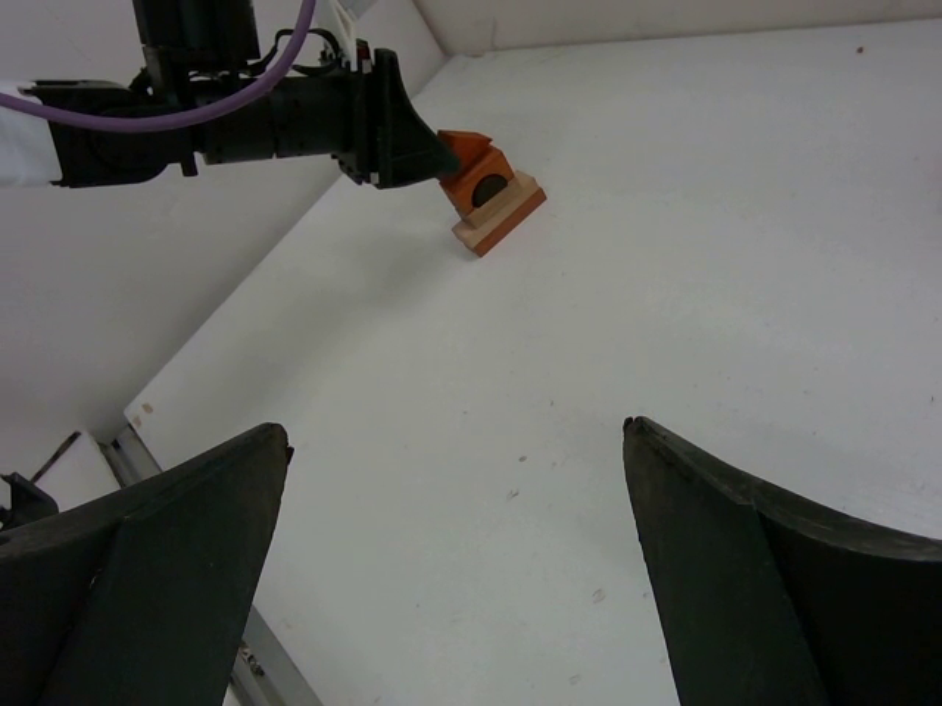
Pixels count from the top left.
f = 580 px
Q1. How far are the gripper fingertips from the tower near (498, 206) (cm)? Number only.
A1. 43.0

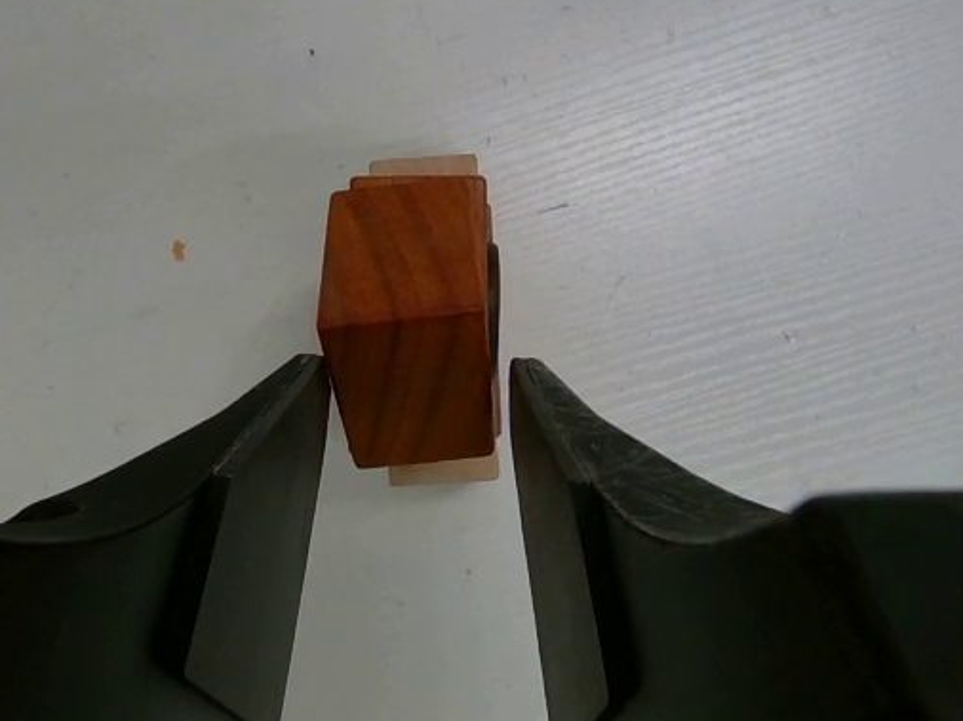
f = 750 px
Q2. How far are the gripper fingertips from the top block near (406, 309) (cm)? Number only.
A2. 2.2

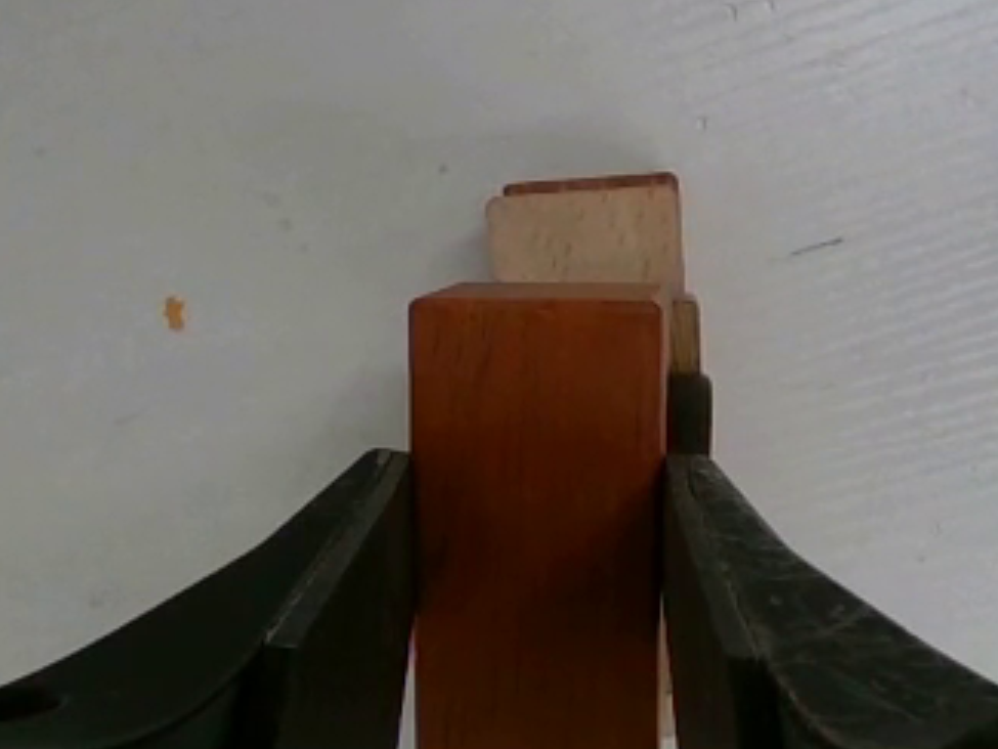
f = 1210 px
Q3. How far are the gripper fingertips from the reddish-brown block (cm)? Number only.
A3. 1.1

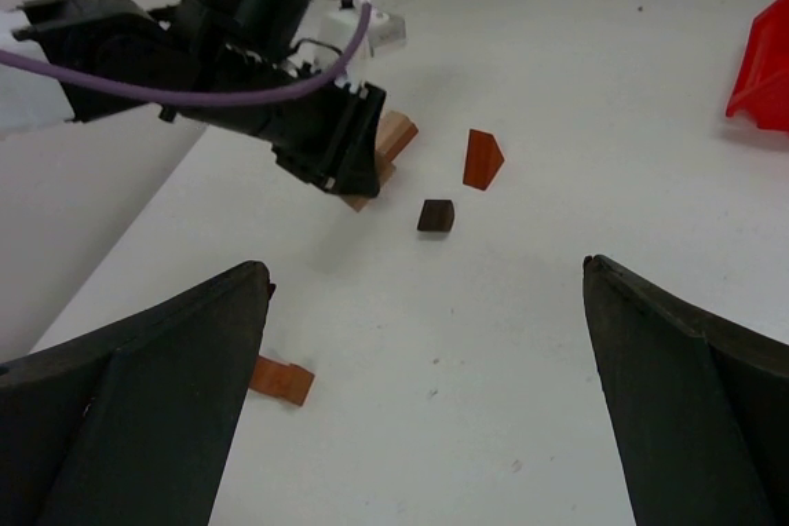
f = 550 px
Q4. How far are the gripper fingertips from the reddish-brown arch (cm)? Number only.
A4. 40.2

